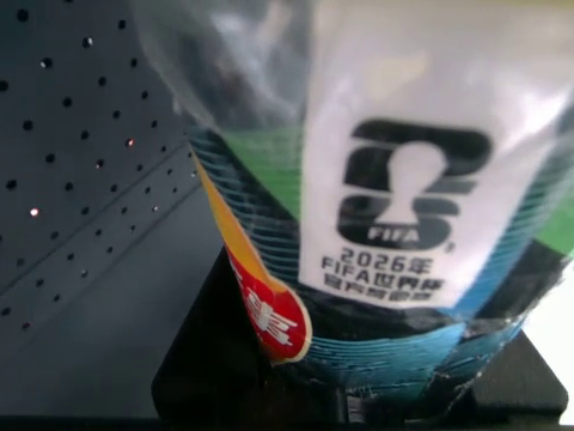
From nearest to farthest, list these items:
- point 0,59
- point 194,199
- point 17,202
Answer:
point 0,59
point 17,202
point 194,199

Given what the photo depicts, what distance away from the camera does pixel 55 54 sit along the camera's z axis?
0.684ft

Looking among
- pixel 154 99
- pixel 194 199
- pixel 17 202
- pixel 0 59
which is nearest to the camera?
pixel 0 59

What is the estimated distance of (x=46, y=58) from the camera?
207mm

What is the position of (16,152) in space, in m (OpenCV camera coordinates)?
(-0.145, -0.034, 0.214)

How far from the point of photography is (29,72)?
0.201 meters

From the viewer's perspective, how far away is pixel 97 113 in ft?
0.807

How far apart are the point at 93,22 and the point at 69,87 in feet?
0.126

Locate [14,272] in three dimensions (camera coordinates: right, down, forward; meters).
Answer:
(-0.168, 0.035, 0.247)

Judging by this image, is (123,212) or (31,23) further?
(123,212)

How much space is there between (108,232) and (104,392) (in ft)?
0.368

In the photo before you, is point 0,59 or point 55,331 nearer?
point 0,59

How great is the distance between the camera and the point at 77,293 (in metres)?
0.300

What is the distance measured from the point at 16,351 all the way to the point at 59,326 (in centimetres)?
2.9

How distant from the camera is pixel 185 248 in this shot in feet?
1.090

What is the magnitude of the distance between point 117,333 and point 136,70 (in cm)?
18.4

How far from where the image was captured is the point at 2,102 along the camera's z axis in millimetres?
197

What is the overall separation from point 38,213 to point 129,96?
0.304 ft

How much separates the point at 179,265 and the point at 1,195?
0.135 meters

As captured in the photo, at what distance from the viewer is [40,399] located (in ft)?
0.844

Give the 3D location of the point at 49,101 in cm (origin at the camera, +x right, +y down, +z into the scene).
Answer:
(-12.9, -6.2, 21.7)

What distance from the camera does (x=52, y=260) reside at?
26.7 centimetres

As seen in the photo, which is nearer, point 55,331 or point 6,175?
point 6,175
